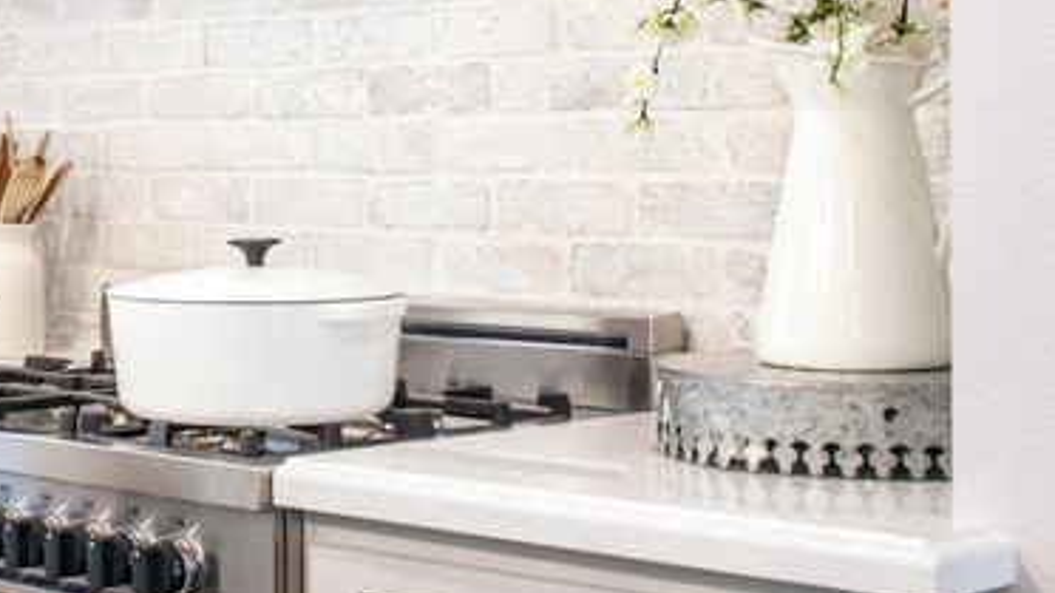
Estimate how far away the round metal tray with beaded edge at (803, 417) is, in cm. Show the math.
Edge pixels: (652, 410), (951, 429)
Physical span ~ 25.8 cm
Span in the image = sqrt((951 - 652)**2 + (429 - 410)**2) = 300 px
Focal length ~ 2220 px
Depth = focal length * physical span / span in the image = 2220 * 25.8 / 300 = 190.9 cm
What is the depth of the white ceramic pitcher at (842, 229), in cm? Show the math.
Edge pixels: (854, 64), (852, 374)
Physical span ~ 28.2 cm
Span in the image = sqrt((854 - 852)**2 + (374 - 64)**2) = 310 px
Depth = focal length * physical span / span in the image = 2220 * 28.2 / 310 = 201.9 cm
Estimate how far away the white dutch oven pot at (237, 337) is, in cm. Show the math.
Edge pixels: (110, 347), (401, 347)
Physical span ~ 29.0 cm
Span in the image = 401 - 110 = 291 px
Depth = focal length * physical span / span in the image = 2220 * 29.0 / 291 = 221.2 cm
